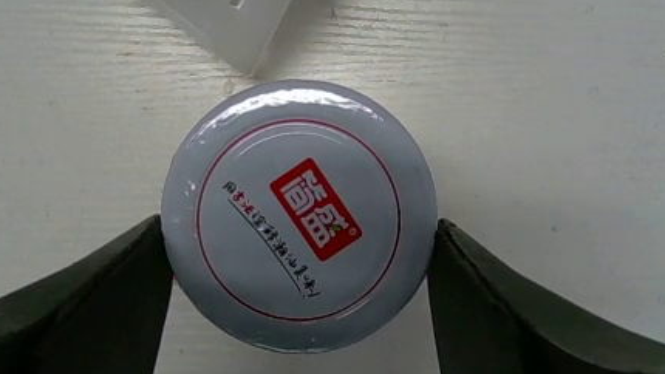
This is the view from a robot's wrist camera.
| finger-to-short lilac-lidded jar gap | 0.019 meters. |
